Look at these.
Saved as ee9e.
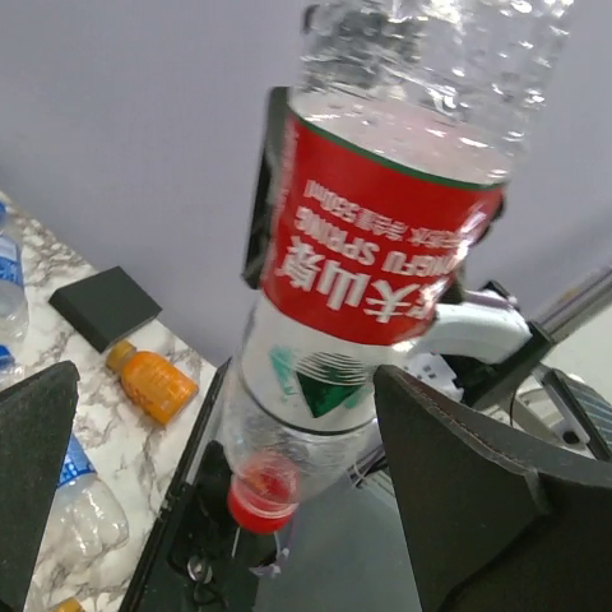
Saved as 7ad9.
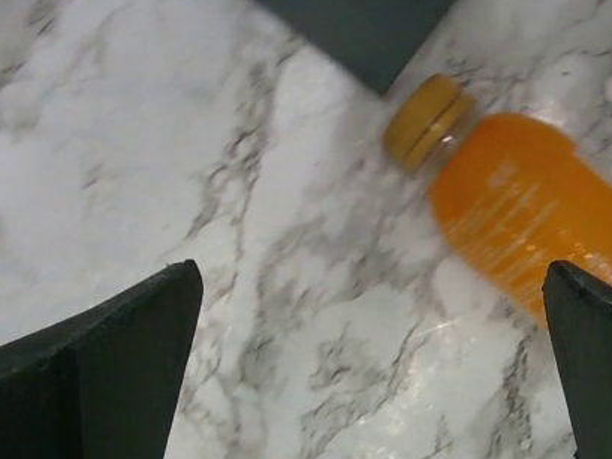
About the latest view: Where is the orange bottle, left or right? right
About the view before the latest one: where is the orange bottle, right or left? left
